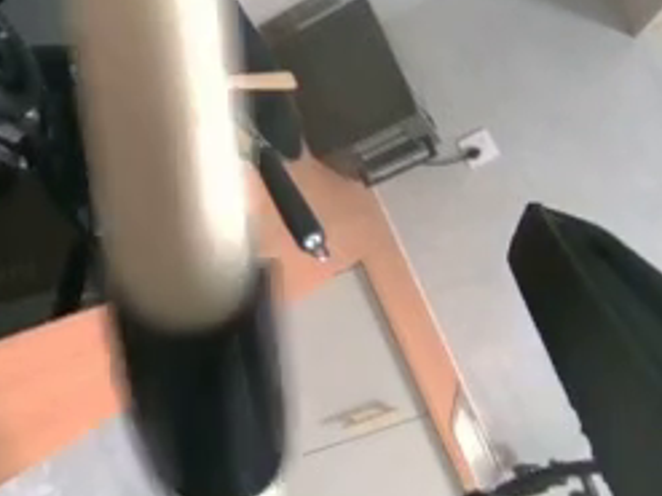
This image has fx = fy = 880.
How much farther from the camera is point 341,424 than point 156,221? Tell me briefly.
Looks like 6.3ft.
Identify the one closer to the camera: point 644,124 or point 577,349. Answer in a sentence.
Point 577,349 is closer to the camera.
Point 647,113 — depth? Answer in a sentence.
Point 647,113 sits about 6.9ft away.
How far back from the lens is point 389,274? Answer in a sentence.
It's roughly 6.6ft from the lens.
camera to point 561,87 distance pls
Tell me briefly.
Maybe 7.0ft.
